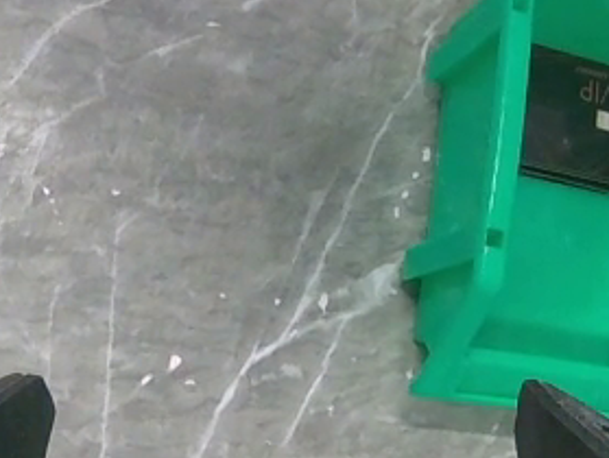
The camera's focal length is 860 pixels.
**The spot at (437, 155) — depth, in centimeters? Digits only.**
38.6

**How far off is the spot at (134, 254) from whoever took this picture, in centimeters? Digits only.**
34.2

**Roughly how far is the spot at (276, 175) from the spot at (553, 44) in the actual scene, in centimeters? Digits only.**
14.4

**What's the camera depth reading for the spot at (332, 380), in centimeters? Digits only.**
35.5

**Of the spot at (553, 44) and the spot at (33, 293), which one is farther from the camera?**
spot at (553, 44)

